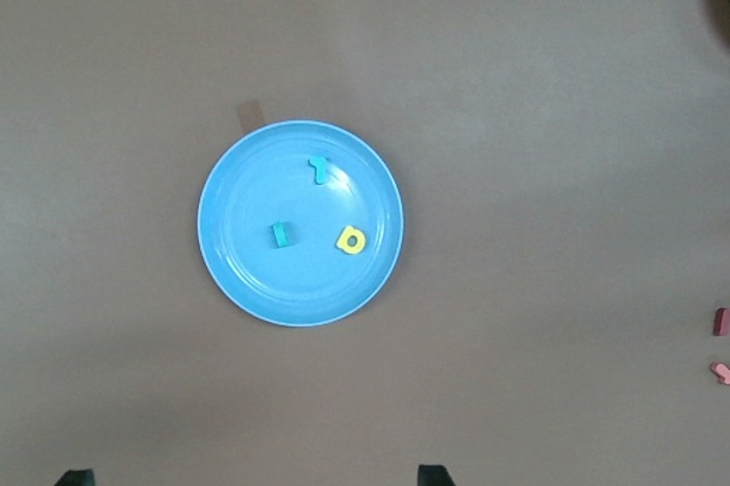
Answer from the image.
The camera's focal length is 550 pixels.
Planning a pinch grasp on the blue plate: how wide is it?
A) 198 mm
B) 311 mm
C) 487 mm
A)
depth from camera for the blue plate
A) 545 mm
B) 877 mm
A)
